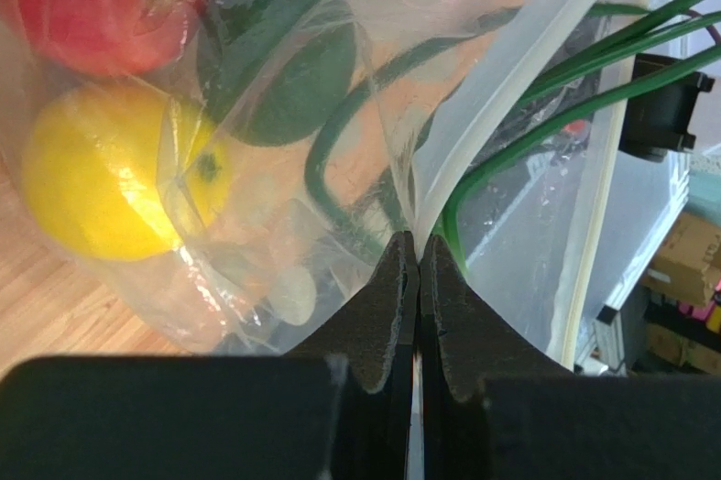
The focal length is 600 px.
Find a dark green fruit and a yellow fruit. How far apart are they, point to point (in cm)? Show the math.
Dark green fruit: at (278, 37), depth ≈ 27.4 cm
Yellow fruit: at (94, 149), depth ≈ 26.2 cm
Gap across the image ≈ 9.4 cm
Depth gap = 27.4 - 26.2 = 1.2 cm
Distance = √(gap across the image² + depth gap²) = √(9.4² + 1.2²) = 9.5 cm
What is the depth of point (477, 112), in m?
0.14
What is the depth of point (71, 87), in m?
0.26
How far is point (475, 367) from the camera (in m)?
0.07
